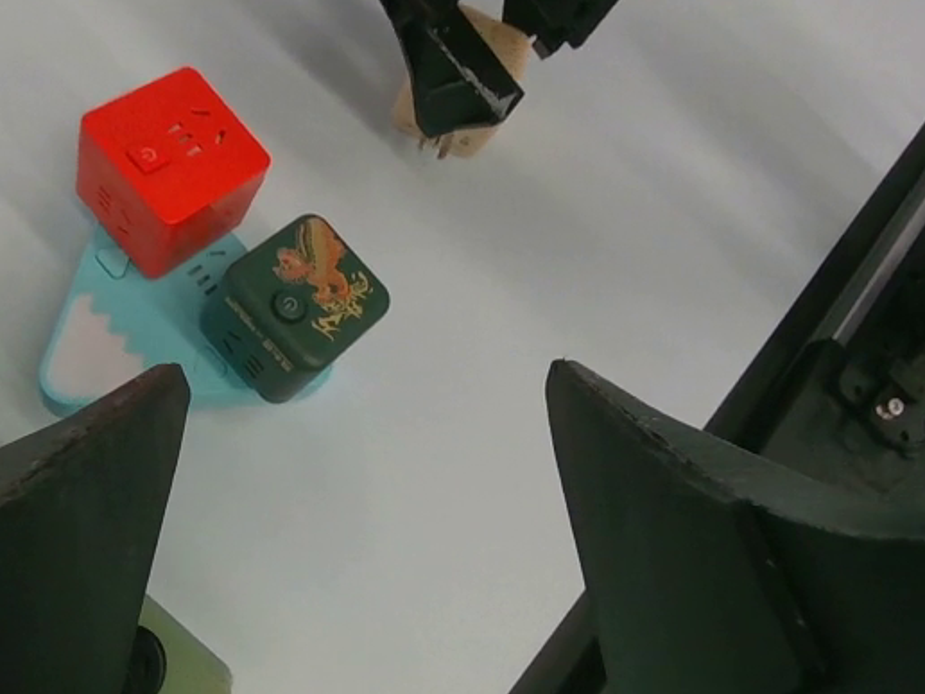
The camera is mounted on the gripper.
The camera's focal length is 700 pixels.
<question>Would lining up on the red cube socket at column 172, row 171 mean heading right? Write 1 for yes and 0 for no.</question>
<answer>0</answer>
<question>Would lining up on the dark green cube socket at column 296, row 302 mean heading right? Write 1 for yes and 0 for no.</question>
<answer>0</answer>
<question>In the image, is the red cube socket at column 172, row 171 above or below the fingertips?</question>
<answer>above</answer>
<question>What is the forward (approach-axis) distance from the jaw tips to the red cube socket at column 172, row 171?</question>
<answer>about 14.3 cm</answer>
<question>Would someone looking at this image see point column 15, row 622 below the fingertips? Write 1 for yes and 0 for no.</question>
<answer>1</answer>
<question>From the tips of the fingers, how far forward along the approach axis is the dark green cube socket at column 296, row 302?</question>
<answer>about 9.9 cm</answer>
